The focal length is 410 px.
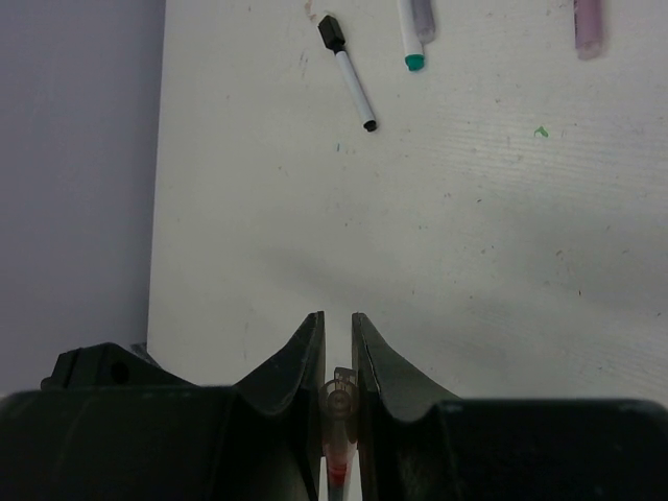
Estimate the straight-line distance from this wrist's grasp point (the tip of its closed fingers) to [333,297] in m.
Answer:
0.20

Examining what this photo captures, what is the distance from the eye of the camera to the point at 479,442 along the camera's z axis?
0.103 feet

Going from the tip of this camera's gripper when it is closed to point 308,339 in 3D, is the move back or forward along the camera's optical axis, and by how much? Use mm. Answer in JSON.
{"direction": "back", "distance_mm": 36}

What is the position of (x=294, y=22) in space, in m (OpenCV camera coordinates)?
(-0.043, -0.211, 0.366)

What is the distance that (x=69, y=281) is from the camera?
1.907 ft

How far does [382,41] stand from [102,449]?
326mm

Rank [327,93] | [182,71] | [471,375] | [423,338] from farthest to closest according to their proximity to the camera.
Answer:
[182,71] > [327,93] > [423,338] > [471,375]

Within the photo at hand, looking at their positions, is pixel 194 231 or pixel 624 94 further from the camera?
pixel 194 231

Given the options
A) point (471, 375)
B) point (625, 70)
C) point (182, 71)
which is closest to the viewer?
point (625, 70)

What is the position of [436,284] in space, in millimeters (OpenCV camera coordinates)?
(65, 19, 283)

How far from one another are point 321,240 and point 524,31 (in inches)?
8.26

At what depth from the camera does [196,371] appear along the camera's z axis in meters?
0.54

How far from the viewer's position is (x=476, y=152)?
10.16 inches

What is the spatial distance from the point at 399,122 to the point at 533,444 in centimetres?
28.8

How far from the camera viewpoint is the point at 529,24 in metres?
0.23

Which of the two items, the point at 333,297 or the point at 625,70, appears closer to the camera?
the point at 625,70

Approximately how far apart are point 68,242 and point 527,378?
59.8cm

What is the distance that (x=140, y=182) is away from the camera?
2.013 ft

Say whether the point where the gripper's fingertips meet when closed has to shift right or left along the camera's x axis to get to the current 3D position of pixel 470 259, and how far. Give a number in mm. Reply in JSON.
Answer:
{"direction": "right", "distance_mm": 84}

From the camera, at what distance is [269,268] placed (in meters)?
0.41

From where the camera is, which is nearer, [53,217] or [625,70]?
[625,70]

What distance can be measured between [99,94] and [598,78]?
0.59 meters

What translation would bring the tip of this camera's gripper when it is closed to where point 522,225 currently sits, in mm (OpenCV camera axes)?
(108, -36, 92)

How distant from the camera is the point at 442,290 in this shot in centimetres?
28.1

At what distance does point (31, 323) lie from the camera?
563 millimetres

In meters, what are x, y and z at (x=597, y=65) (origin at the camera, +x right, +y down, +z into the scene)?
(0.132, -0.099, 0.210)

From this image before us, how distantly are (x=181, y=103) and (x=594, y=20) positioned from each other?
0.47 metres
